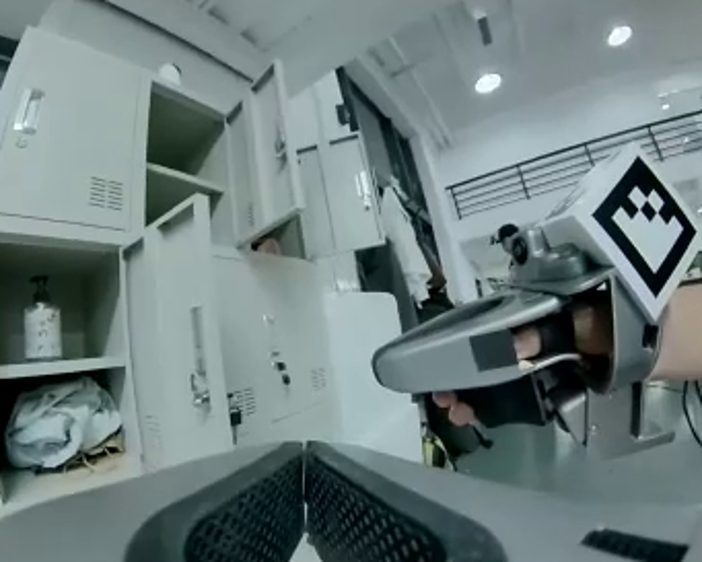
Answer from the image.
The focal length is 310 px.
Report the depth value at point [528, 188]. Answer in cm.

595.9

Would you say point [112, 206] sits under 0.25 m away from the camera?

no

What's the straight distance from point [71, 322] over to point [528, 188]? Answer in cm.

717.0

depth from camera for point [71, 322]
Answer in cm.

65.9

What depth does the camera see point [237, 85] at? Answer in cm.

159.8

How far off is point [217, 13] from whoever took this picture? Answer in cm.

135.0

